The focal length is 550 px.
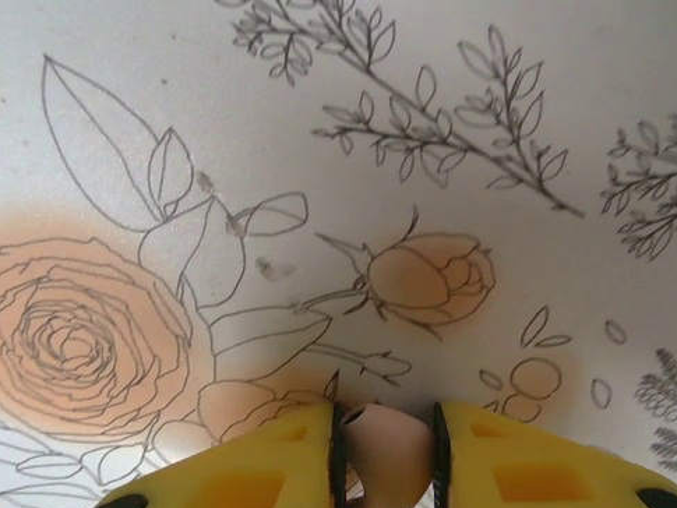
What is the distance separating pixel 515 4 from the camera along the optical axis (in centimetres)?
6.6

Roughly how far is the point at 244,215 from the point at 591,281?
0.176 feet

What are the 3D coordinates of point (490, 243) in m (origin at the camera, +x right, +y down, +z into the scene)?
(0.023, -0.002, 0.080)

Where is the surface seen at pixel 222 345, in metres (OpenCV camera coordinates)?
(-0.018, 0.014, 0.089)

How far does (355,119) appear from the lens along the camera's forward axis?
2.89 inches

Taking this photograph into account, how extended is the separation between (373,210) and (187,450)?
55 mm

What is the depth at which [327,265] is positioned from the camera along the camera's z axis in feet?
0.272

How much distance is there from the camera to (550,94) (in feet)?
0.232

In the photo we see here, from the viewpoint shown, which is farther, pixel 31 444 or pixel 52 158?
pixel 31 444

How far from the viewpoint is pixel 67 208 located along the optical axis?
0.265 ft

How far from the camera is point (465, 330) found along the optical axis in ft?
0.284

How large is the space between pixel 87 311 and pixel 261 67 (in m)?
0.047

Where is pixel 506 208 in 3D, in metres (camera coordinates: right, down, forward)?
(0.024, -0.007, 0.078)

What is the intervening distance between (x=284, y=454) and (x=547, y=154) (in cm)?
5.5

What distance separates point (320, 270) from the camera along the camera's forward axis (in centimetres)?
8.3

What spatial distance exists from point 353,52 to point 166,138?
0.028 m

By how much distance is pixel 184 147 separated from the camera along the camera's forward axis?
7.6 cm

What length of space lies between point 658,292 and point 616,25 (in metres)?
0.042

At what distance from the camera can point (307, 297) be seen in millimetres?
85
